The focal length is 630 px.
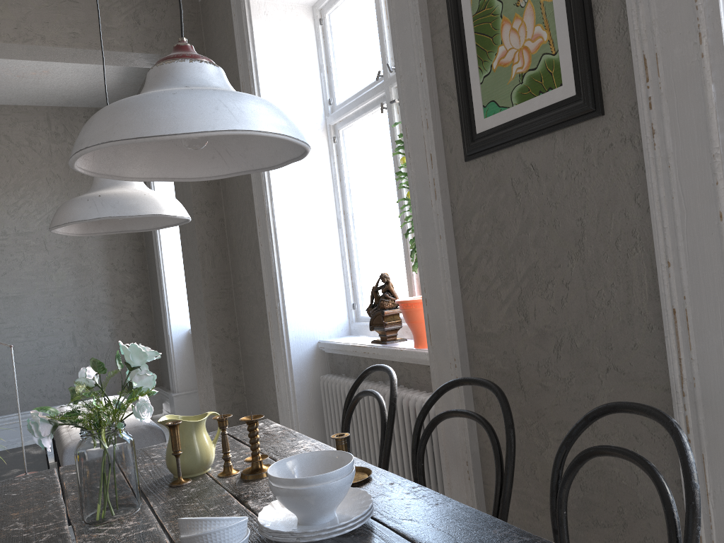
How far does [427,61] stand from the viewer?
1985 millimetres

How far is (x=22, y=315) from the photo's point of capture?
6.13 m

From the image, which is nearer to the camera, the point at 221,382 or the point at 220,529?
the point at 220,529

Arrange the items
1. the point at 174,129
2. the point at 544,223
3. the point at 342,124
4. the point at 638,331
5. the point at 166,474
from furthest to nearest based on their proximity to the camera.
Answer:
the point at 342,124 > the point at 166,474 > the point at 544,223 > the point at 638,331 > the point at 174,129

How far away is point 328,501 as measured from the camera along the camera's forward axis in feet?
4.02

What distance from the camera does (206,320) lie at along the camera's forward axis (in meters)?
4.03

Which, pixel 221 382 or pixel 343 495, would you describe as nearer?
pixel 343 495

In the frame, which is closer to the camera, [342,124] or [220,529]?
[220,529]

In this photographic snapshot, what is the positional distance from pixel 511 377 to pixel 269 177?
1.99 m

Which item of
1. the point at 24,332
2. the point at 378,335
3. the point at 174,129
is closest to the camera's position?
the point at 174,129

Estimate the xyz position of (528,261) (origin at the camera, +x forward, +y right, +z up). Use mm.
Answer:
(1720, 383, 28)

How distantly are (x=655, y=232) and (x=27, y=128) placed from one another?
6.59 m

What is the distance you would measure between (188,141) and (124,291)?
6.13 m

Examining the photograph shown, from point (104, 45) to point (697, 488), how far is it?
3.96 metres

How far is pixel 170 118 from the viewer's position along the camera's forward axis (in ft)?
2.81

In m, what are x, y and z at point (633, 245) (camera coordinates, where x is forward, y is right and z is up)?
(1.42, 0.55, 0.06)

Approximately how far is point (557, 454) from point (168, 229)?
534 cm

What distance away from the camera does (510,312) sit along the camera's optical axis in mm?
1806

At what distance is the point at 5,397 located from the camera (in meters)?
6.02

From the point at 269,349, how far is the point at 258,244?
0.61 m

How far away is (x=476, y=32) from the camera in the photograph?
1796 mm

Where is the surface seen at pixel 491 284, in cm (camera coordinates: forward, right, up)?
(186, 31, -4)

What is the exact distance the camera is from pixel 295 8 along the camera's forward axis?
3.47 metres
